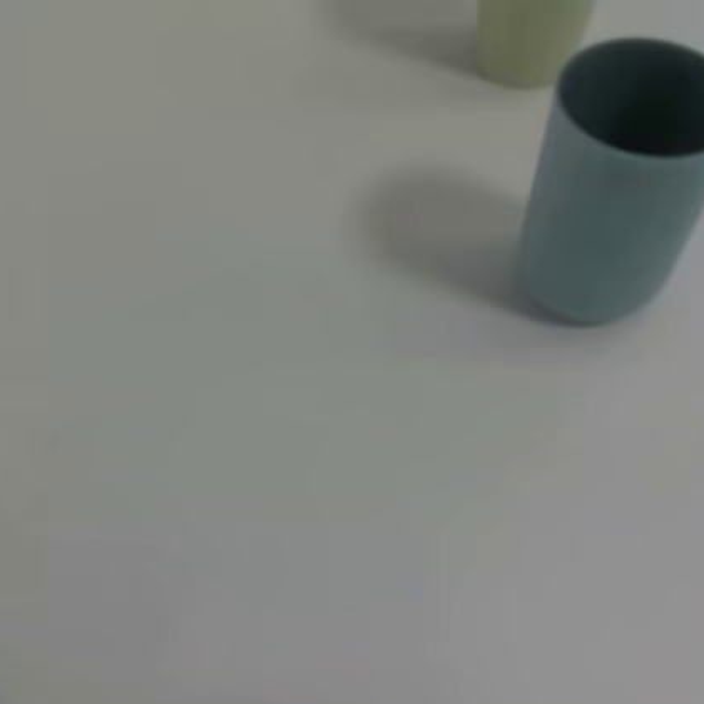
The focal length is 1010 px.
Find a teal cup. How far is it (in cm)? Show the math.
Position in the image: (622, 176)
Edges: (542, 144), (697, 218)
Size in pixels = √((697 - 542)² + (218 - 144)²) = 172 px
True size ≈ 6.7 cm
Distance from the camera = focal length · true size / size in pixels = 1010 · 6.7 / 172 = 39.3 cm
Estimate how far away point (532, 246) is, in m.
0.444
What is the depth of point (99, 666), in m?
0.357
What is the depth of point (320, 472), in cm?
40.6
